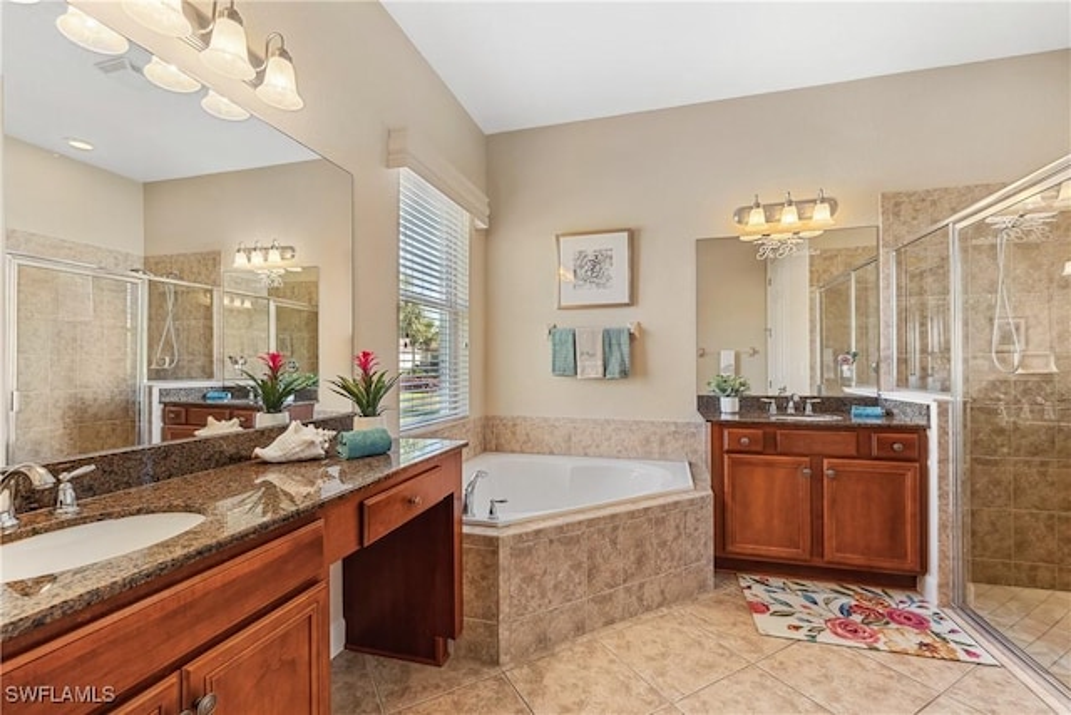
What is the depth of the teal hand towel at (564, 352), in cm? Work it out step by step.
Edge pixels: (561, 327), (563, 376)
Real size ≈ 32.8 cm
Size in the image = sqrt((563 - 561)^2 + (376 - 327)^2) = 49 px
Focal length ≈ 490 px
Depth = focal length * real size / size in the image = 490 * 32.8 / 49 = 328.0 cm
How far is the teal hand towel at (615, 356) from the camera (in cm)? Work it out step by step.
Edge pixels: (617, 327), (617, 379)
Real size ≈ 34.0 cm
Size in the image = 379 - 327 = 52 px
Depth = focal length * real size / size in the image = 490 * 34.0 / 52 = 320.4 cm
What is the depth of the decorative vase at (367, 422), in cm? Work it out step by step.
Edge pixels: (352, 423), (386, 421)
Real size ≈ 12.6 cm
Size in the image = sqrt((386 - 352)^2 + (423 - 421)^2) = 34 px
Depth = focal length * real size / size in the image = 490 * 12.6 / 34 = 181.6 cm
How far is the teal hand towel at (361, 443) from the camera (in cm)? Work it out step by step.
Edge pixels: (337, 447), (392, 440)
Real size ≈ 18.6 cm
Size in the image = sqrt((392 - 337)^2 + (447 - 440)^2) = 55 px
Depth = focal length * real size / size in the image = 490 * 18.6 / 55 = 165.7 cm
